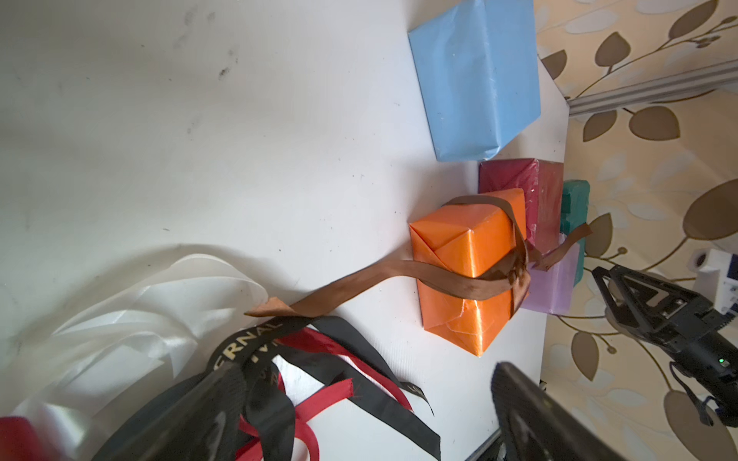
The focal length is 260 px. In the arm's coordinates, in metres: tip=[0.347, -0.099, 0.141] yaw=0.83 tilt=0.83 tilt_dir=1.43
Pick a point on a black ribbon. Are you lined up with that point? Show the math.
Black ribbon: at (256, 339)
Where the gripper would land if lowered straight down: (253, 298)
Gap right in the image ≈ -0.009 m
Gap up in the image ≈ -0.015 m
Image right, in the arm's axes = (cos(yaw), sin(yaw)) = (cos(0.83), sin(0.83)) = (0.675, 0.738)
Image up, in the arm's axes = (-sin(yaw), cos(yaw)) = (-0.738, 0.675)
Move = gap right * image right + gap up * image up = -0.009 * (0.675, 0.738) + (-0.015) * (-0.738, 0.675) = (0.005, -0.017) m
Goal = tip + move = (0.347, -0.099) + (0.005, -0.017) = (0.352, -0.116) m
Distance to move = sqrt(0.005^2 + (-0.017)^2) = 0.018 m
Lined up (within 0.02 m)? 0.018 < 0.02, so yes
